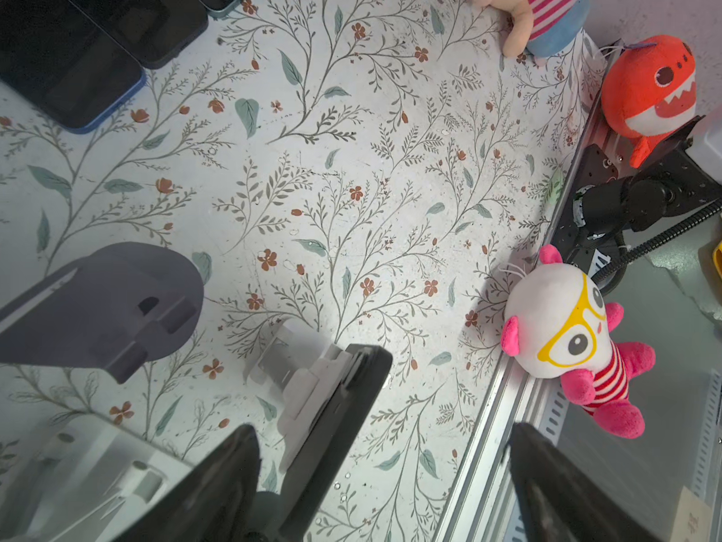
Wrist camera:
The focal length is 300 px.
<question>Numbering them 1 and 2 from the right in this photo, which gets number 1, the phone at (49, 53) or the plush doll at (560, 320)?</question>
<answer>the plush doll</answer>
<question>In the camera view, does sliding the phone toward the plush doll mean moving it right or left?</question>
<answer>right</answer>
